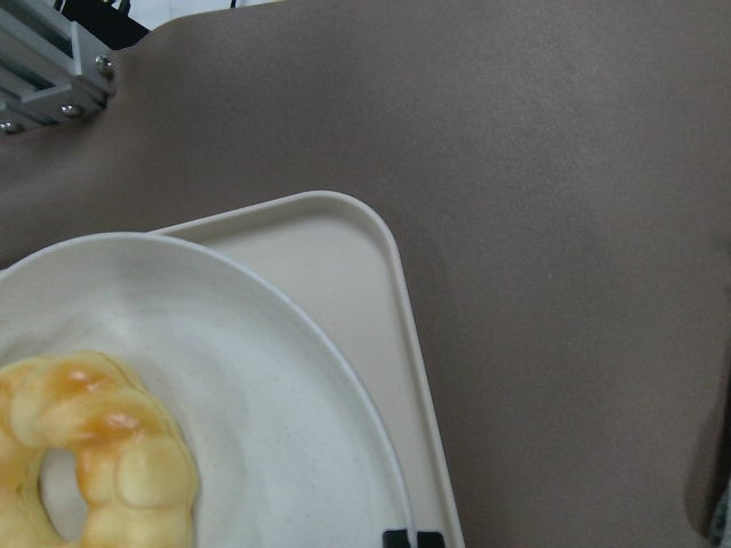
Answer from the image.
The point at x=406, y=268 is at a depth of 230 millimetres.
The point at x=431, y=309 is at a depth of 226 millimetres.
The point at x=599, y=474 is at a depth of 205 millimetres.
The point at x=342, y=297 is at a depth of 231 millimetres.
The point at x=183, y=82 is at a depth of 262 millimetres.
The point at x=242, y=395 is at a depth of 194 millimetres.
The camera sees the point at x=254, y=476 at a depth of 194 millimetres.
